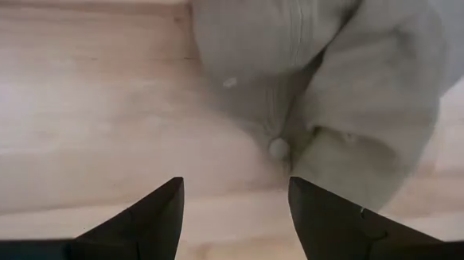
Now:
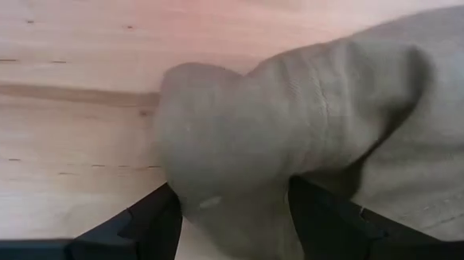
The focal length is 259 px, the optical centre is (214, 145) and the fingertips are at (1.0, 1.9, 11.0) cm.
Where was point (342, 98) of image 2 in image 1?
[311, 3]
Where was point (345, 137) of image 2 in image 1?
[313, 31]
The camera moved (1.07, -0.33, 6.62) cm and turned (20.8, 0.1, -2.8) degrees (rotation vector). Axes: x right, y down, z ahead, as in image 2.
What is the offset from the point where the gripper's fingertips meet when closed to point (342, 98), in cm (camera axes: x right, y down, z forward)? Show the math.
Match in image 1: (311, 3)
Lens distortion: small
With the camera's turn undone = (311, 3) rotated by (-20.8, -0.1, 2.8) degrees = (304, 113)
Disparity in x = 304 - 342 = -38 px
Pixels from centre = 304 - 214 = 90 px
Depth = (focal length * move right - pixels from centre * move ahead) / disparity = (259 * 1.07 - 90 * 6.62) / (-38) = (277.13 - 595.8) / (-38) = -318.67 / (-38) = 8.4 cm
Right of the camera = (x - centre x) * depth / focal length = (342 - 214) * 8.4 / 259 = 4.2 cm
Down from the camera = (y - centre y) * depth / focal length = (98 - 145) * 8.4 / 259 = -1.5 cm
From the fingertips = (right, down, depth) - fingertips = (4.2, -1.5, 8.4) - (1.0, 1.9, 11.0) = (3.2, -3.4, -2.6) cm
Between the fingers? no
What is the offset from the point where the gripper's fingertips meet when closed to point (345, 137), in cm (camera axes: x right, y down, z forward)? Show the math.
Match in image 1: (313, 31)
Lens distortion: small
With the camera's turn undone = (313, 31) rotated by (-20.8, -0.1, 2.8) degrees = (307, 136)
Disparity in x = 307 - 345 = -38 px
Pixels from centre = 307 - 214 = 93 px
Depth = (focal length * move right - pixels from centre * move ahead) / disparity = (259 * 1.07 - 93 * 6.62) / (-38) = (277.13 - 615.66) / (-38) = -338.53 / (-38) = 8.9 cm
Right of the camera = (x - centre x) * depth / focal length = (345 - 214) * 8.9 / 259 = 4.5 cm
Down from the camera = (y - centre y) * depth / focal length = (137 - 145) * 8.9 / 259 = -0.3 cm
From the fingertips = (right, down, depth) - fingertips = (4.5, -0.3, 8.9) - (1.0, 1.9, 11.0) = (3.5, -2.2, -2.1) cm
Between the fingers? no
